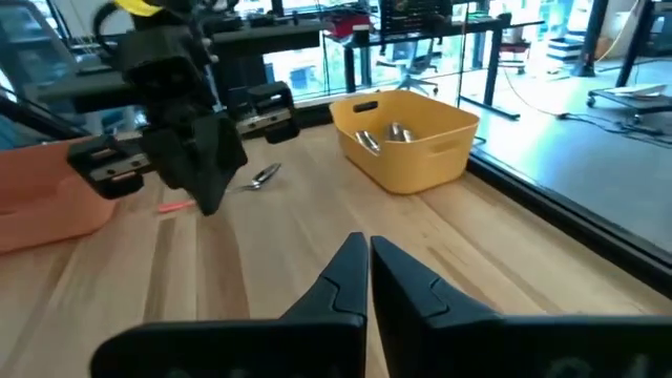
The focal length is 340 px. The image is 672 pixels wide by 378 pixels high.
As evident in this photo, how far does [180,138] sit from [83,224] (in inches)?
8.88

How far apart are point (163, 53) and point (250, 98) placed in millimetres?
73

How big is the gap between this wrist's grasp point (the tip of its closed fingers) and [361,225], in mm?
281

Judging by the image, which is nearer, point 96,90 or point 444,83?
point 96,90

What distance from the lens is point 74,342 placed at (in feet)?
0.905

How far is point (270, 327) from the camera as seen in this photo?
0.114 feet

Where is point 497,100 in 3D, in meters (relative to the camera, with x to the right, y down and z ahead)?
(1.494, -0.856, 3.267)

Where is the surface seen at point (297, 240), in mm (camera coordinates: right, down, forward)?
(-48, 57, 372)

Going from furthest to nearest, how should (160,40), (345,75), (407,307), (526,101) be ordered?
(526,101) > (345,75) > (160,40) > (407,307)

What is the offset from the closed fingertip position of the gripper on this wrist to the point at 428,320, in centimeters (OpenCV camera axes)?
(0.4, 0.4, -5.1)

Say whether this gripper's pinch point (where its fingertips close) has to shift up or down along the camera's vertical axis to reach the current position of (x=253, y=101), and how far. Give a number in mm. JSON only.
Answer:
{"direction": "up", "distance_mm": 96}

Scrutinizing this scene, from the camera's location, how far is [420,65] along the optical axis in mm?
3374

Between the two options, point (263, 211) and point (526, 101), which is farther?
point (526, 101)

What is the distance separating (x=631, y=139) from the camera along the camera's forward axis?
2.365 meters

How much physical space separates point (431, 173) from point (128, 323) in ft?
1.143

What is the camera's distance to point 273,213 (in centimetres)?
42.0

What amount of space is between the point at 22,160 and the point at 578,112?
346.2cm

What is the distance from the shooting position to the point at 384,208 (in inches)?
16.34

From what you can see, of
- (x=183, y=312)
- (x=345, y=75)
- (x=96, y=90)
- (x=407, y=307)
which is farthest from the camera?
(x=345, y=75)

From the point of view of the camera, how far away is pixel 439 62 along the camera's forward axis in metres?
3.451

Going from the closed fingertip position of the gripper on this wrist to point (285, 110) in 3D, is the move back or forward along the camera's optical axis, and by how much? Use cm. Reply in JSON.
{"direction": "forward", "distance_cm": 20.3}

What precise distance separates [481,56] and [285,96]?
3.885m

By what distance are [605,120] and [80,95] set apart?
331.7 cm

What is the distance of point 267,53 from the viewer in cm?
99.0

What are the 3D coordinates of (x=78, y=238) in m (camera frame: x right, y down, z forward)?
(-0.314, 0.059, 0.401)

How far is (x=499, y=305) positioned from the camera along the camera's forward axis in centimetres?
28.1
